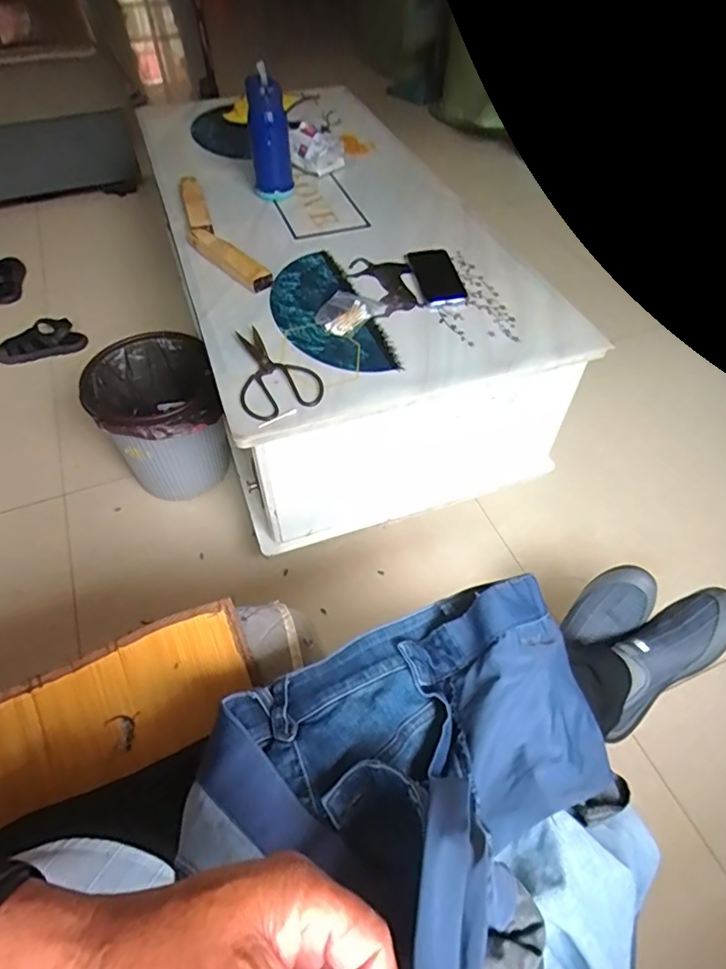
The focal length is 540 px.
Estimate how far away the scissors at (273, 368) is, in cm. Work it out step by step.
Edges: (254, 326), (254, 419)
Actual size across the view ≈ 13.6 cm
Apparent size = 419 - 326 = 93 px
Depth = focal length · actual size / apparent size = 540 · 13.6 / 93 = 79.0 cm
